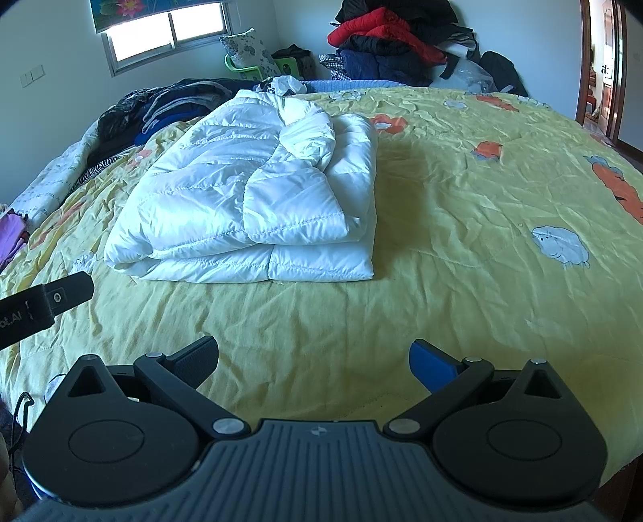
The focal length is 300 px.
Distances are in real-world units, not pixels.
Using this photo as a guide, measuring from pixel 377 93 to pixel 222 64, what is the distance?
2.06 metres

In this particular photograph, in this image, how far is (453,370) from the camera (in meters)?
0.09

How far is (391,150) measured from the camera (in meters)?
0.41

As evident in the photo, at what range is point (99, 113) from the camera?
4.729 feet

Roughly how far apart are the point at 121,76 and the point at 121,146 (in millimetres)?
1322

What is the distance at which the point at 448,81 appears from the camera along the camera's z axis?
1.37m

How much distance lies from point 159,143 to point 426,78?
4.872 feet

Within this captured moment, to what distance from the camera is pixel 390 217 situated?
0.973 ft

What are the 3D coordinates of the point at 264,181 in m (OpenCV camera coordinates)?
(-0.041, -0.068, 0.222)

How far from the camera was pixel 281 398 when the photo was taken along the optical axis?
0.596 ft

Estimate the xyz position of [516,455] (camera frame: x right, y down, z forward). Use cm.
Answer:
(3.9, 3.7, 4.1)

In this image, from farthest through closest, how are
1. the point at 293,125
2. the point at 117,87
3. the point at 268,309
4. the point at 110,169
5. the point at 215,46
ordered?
the point at 215,46 → the point at 117,87 → the point at 110,169 → the point at 293,125 → the point at 268,309

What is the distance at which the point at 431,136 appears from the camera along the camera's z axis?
44.4 centimetres

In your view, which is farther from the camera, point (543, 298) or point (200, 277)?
point (200, 277)

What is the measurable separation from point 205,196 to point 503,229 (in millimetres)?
281

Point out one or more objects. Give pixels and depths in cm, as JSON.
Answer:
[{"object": "yellow patterned bedspread", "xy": [462, 225], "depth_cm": 27.2}, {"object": "white quilted puffer jacket", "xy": [257, 193], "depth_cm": 21.4}]

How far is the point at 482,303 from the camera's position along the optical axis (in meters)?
0.21

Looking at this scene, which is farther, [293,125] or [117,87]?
[117,87]
